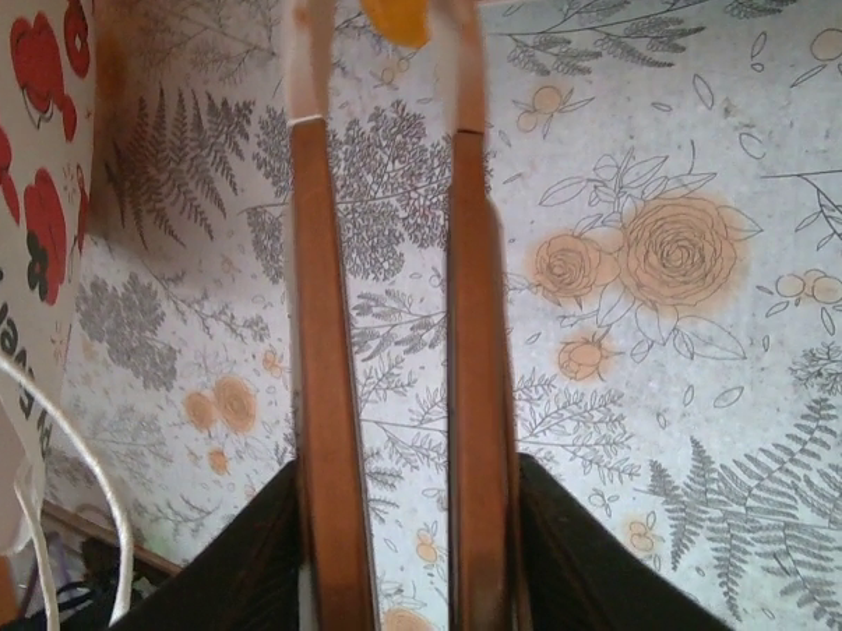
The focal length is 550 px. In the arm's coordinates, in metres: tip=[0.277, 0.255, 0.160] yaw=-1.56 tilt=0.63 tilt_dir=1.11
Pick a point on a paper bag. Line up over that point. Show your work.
Paper bag: at (21, 27)
Going straight down, the gripper lands at: (408, 483)
Offset right in the image ~ -0.211 m
Offset up in the image ~ 0.120 m
Image right, in the arm's axes = (cos(yaw), sin(yaw)) = (cos(-1.56), sin(-1.56)) = (0.011, -1.000)
Image up, in the arm's axes = (-sin(yaw), cos(yaw)) = (1.000, 0.011)
Move = offset right * image right + offset up * image up = -0.211 * (0.011, -1.000) + 0.120 * (1.000, 0.011) = (0.118, 0.212) m
New position = tip + move = (0.277, 0.255) + (0.118, 0.212) = (0.395, 0.467) m
Distance to move = sqrt(0.118**2 + 0.212**2) = 0.243 m
Lined up before moving (within 0.02 m)? 0.243 >= 0.02, so no
